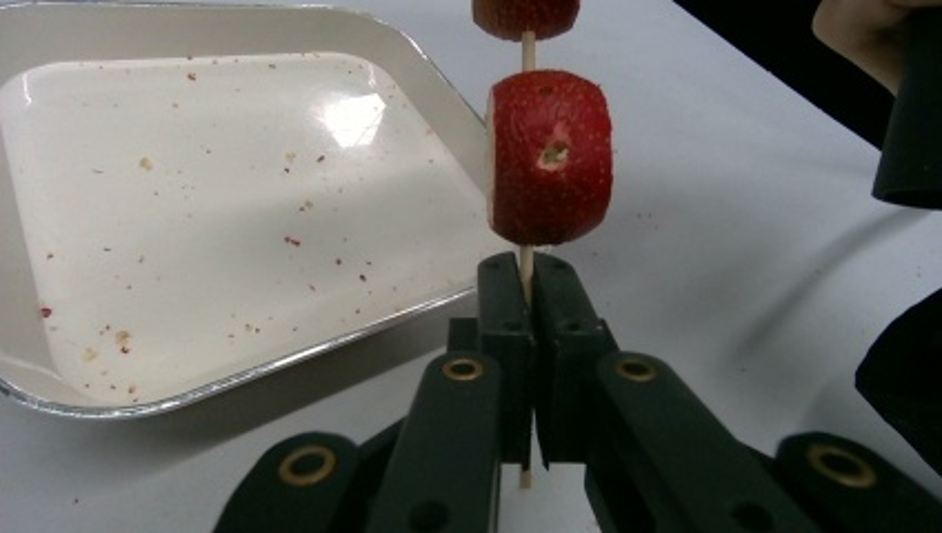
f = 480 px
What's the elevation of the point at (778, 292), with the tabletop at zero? 0.000 m
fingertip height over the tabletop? 0.037 m
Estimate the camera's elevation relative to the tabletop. 0.123 m
